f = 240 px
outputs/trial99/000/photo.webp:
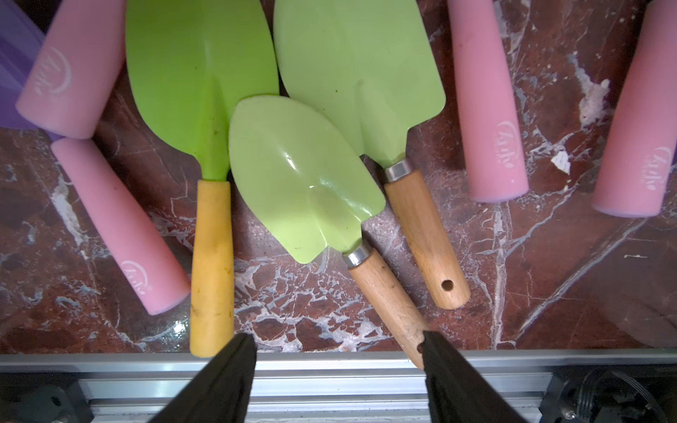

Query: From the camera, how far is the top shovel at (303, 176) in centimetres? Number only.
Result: 14.4
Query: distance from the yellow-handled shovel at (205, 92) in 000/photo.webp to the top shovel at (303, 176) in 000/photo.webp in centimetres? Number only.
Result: 6.8
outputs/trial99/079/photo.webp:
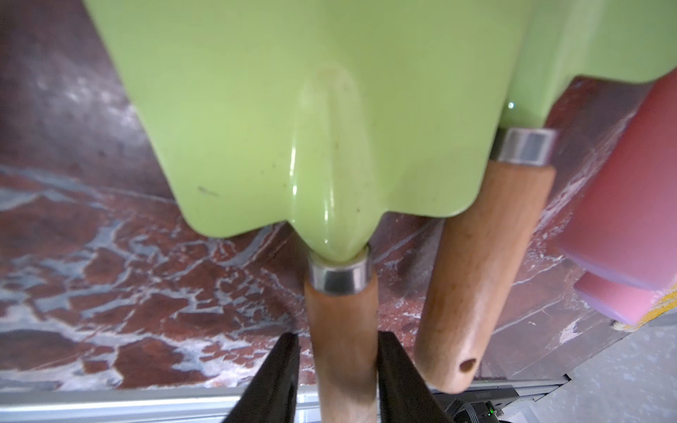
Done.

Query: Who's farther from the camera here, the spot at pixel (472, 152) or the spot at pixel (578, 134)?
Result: spot at pixel (578, 134)
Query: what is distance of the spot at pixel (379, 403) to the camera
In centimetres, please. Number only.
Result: 9.1
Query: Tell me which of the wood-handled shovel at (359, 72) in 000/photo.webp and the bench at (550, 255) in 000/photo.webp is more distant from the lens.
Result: bench
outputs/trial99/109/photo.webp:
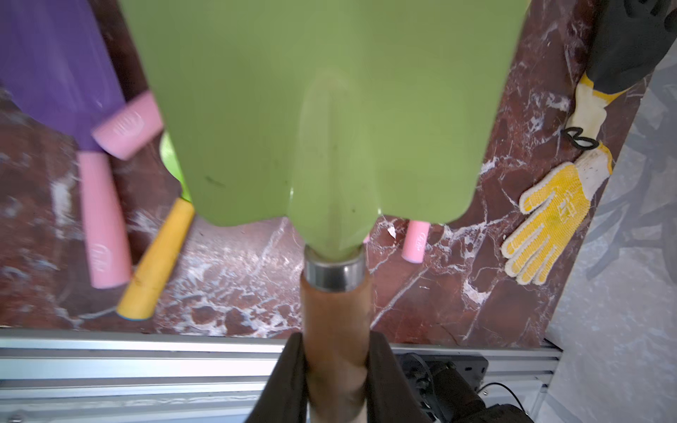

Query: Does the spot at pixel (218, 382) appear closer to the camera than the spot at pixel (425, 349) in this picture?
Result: Yep.
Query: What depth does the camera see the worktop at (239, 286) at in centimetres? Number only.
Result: 25.7
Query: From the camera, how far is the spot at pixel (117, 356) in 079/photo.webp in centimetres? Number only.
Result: 8.2
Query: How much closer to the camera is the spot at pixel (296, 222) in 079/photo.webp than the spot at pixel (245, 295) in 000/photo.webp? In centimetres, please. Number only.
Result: 11.4
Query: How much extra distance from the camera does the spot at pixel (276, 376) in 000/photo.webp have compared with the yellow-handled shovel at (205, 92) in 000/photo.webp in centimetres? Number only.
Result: 7.4
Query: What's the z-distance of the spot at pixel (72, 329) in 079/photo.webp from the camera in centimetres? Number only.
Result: 7.0
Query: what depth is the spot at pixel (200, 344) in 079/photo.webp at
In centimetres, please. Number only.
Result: 9.0
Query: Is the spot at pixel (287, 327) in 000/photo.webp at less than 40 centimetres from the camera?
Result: Yep.
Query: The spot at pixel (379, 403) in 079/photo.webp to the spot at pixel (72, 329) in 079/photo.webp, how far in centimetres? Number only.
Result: 10.4
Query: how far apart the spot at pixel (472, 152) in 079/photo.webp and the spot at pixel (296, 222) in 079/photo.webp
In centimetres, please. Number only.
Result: 4.6
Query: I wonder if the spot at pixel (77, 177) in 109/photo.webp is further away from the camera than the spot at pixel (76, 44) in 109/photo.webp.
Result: Yep.
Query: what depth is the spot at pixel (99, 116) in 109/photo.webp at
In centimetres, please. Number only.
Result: 18.4
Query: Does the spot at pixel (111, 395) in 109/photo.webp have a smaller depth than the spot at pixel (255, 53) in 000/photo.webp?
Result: Nope.
